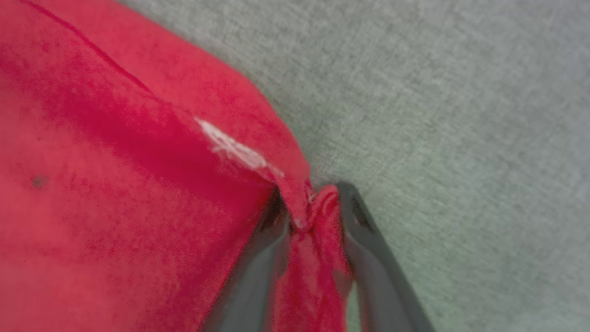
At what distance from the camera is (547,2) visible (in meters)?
0.071

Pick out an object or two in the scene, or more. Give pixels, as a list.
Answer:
- small white tag [234, 147]

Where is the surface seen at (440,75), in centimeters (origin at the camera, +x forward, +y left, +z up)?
(7.2, -3.8, 2.4)

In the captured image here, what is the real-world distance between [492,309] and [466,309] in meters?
0.010

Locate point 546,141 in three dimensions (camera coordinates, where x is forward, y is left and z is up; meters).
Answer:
(0.079, -0.075, 0.007)

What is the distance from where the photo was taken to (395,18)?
0.223ft

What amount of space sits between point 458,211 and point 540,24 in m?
0.056

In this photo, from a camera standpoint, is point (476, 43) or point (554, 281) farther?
point (554, 281)

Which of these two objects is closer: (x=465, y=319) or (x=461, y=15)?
(x=461, y=15)

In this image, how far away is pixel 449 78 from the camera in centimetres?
7.2

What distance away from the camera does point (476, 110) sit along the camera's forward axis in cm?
7.5

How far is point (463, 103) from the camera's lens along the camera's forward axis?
74 millimetres

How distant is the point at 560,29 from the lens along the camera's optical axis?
73 millimetres

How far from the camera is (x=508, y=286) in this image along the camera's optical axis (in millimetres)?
89

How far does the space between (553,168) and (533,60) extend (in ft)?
0.111

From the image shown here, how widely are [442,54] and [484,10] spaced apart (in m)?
0.016

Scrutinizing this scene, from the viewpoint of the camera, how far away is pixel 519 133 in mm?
78
